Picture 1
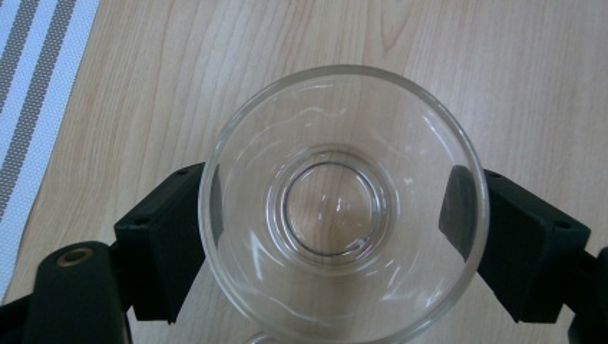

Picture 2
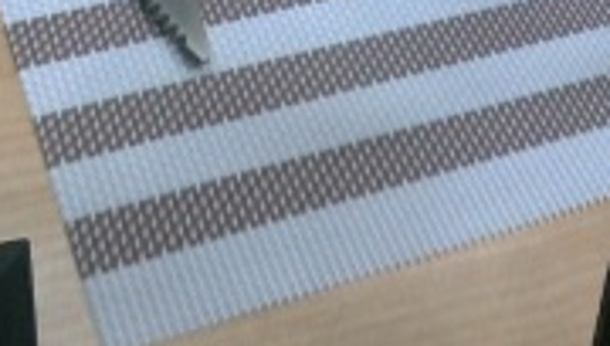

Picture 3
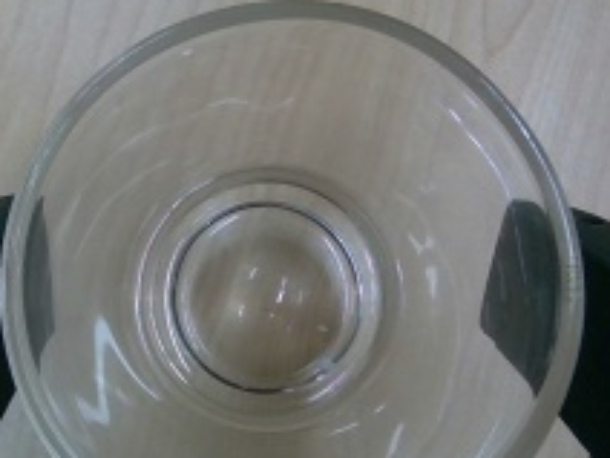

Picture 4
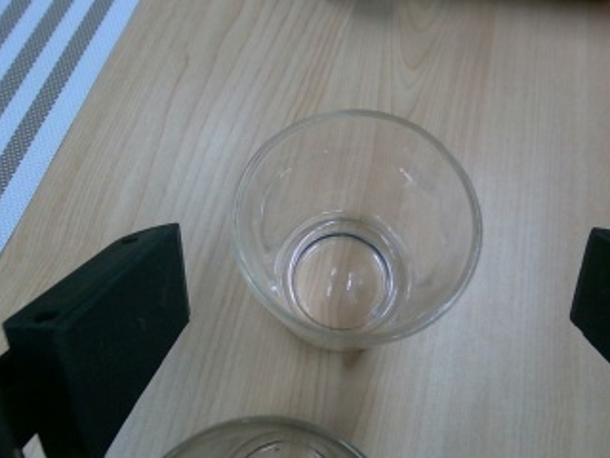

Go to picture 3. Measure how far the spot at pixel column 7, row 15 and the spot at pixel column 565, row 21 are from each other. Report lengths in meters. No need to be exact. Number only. 0.17
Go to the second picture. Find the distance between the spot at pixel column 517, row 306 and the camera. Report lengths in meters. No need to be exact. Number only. 0.13
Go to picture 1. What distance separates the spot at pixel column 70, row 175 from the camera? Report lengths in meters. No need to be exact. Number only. 0.17
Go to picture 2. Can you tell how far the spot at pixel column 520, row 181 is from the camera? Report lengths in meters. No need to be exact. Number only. 0.15
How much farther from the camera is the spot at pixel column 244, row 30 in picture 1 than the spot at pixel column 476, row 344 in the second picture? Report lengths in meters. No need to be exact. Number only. 0.05
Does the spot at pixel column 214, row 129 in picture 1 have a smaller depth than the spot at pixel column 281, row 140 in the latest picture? No
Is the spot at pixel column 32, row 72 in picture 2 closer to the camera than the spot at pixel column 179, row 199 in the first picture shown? No
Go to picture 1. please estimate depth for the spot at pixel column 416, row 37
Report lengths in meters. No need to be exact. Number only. 0.17
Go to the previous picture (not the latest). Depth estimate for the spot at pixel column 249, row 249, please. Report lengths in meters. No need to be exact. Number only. 0.15
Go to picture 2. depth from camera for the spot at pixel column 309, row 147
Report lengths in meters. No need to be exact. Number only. 0.14
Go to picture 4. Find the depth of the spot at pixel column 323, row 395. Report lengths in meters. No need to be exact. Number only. 0.18
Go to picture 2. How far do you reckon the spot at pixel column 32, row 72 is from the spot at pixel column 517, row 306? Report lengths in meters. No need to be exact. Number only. 0.10
